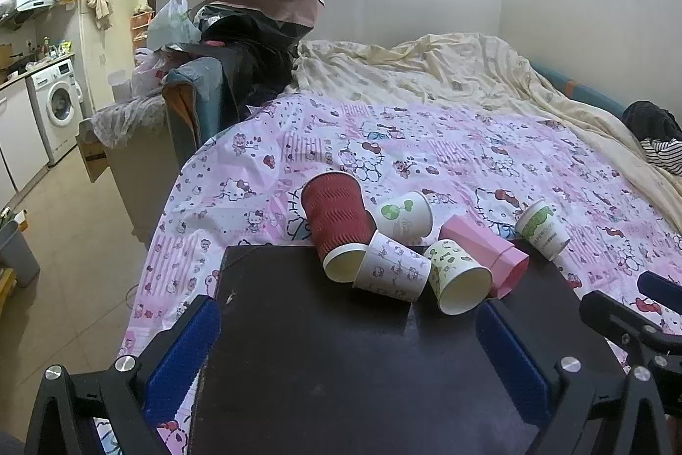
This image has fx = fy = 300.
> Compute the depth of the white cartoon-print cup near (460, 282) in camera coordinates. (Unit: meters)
~0.300 m
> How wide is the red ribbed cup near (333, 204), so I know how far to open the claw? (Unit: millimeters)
~72 mm
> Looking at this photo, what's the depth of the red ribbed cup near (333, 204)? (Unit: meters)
~0.363 m
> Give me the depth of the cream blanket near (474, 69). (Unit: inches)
~52.7 in
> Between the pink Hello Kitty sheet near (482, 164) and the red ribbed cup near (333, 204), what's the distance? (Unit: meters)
~0.424 m
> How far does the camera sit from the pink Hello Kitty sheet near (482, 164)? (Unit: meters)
~0.624 m
